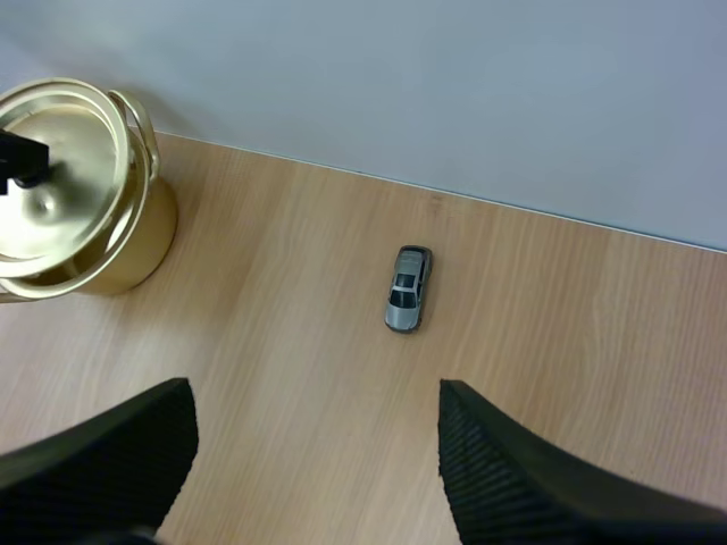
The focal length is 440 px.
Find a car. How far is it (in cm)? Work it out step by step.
Position in the image: (407, 290)
Edge pixels: (400, 331), (417, 245)
Apparent size = √((417 - 400)² + (331 - 245)²) = 88 px
Actual size ≈ 6.5 cm
Depth = focal length × actual size / apparent size = 440 × 6.5 / 88 = 32.5 cm
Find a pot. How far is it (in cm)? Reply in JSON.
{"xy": [108, 244], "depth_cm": 33.5}
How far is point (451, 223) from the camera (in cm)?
34.8
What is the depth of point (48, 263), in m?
0.332
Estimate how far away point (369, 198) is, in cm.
37.2
